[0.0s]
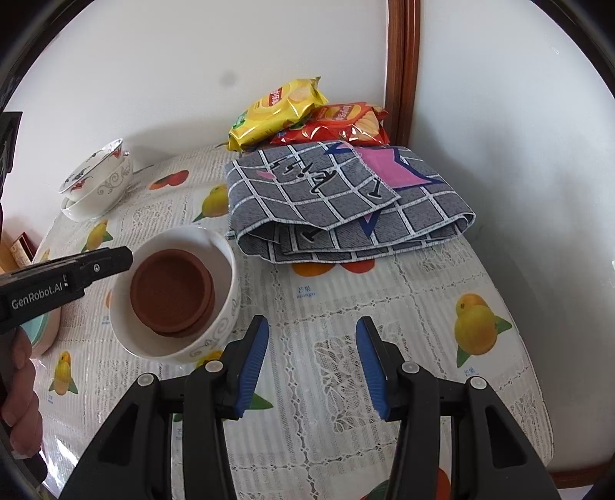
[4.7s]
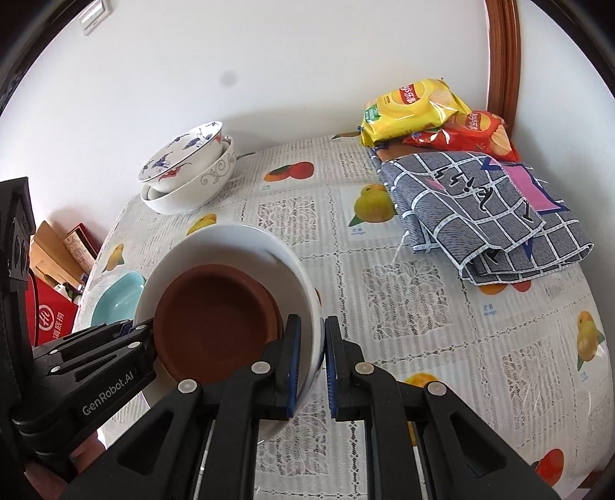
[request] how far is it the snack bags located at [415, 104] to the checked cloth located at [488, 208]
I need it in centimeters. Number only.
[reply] 19.1
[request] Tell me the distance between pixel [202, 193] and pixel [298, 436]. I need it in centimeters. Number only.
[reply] 33.8
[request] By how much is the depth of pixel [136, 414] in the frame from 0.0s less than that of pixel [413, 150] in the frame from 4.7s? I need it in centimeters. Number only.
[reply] 28.3
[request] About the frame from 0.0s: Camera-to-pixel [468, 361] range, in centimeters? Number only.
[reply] 16.3
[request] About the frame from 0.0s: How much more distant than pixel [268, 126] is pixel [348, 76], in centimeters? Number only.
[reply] 7.3
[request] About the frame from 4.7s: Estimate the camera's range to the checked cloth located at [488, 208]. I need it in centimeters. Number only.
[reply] 21.6
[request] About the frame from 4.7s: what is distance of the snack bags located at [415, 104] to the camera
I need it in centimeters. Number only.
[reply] 27.5
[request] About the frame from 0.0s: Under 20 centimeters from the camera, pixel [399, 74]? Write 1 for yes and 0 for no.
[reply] 0
